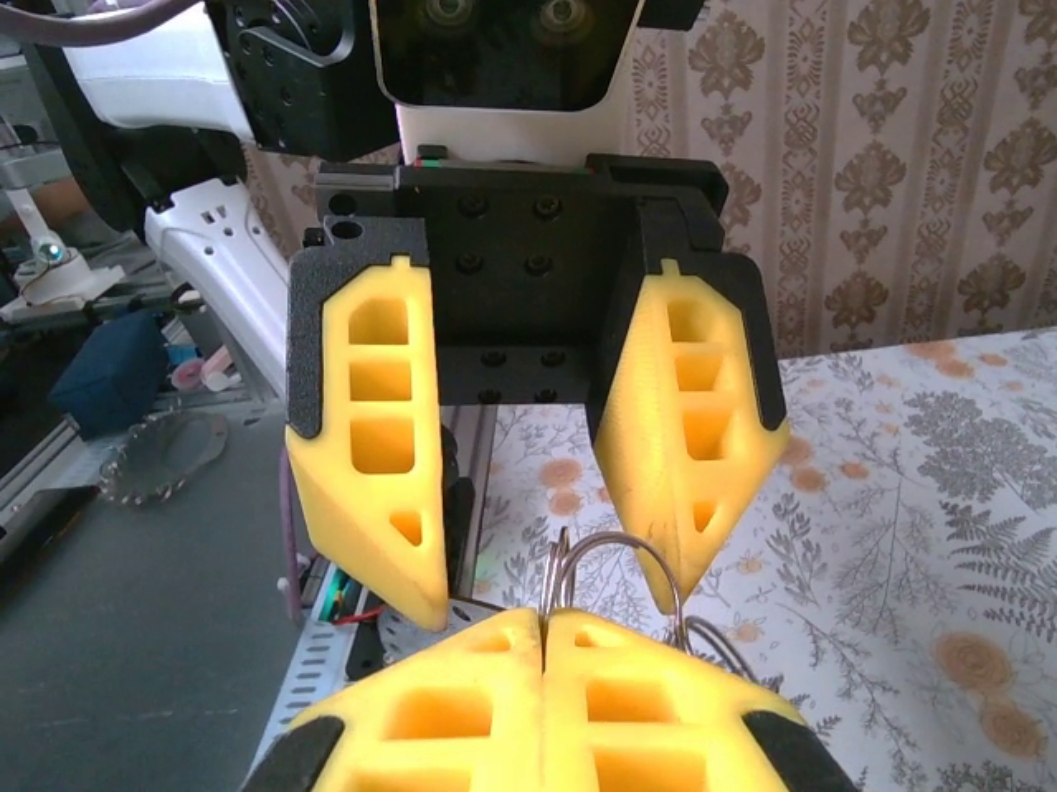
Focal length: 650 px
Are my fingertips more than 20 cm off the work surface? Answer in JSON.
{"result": true}
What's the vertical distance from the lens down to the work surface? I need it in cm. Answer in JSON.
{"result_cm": 39.2}
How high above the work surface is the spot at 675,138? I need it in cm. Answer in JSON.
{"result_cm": 22.1}
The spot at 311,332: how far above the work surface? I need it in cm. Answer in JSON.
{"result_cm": 34.3}
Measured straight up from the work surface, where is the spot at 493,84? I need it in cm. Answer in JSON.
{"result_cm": 37.2}
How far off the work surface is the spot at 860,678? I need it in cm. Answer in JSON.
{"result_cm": 0.0}
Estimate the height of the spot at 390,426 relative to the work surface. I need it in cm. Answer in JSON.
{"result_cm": 32.9}
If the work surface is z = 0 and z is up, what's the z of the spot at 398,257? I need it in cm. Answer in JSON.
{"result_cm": 34.8}
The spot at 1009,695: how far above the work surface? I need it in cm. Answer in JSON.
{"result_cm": 0.0}
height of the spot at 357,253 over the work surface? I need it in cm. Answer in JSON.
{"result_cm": 35.0}
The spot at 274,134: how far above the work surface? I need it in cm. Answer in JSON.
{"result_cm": 35.2}
